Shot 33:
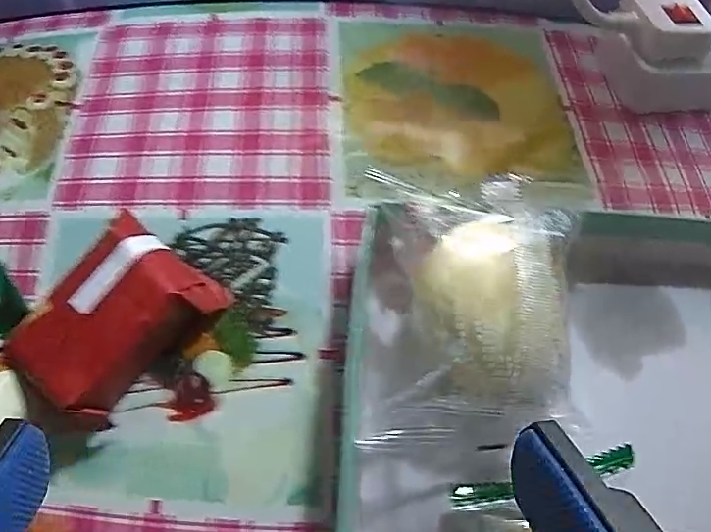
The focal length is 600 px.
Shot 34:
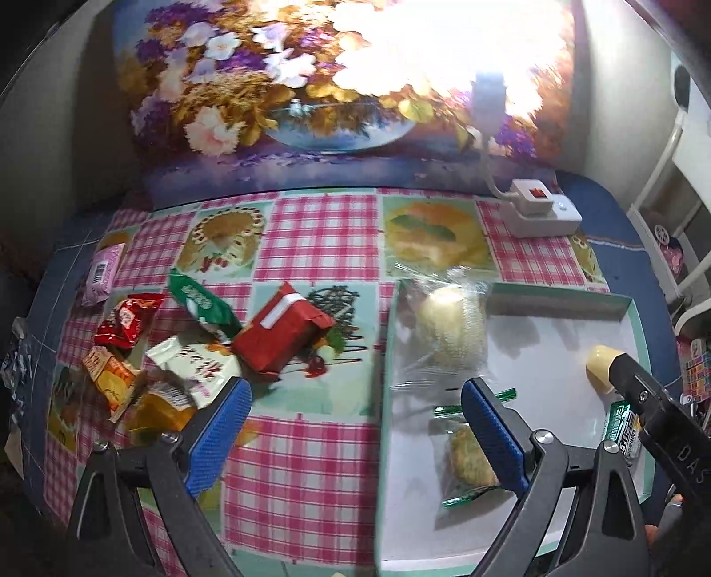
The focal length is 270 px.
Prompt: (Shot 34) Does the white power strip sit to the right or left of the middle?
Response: right

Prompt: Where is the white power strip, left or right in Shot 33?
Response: right

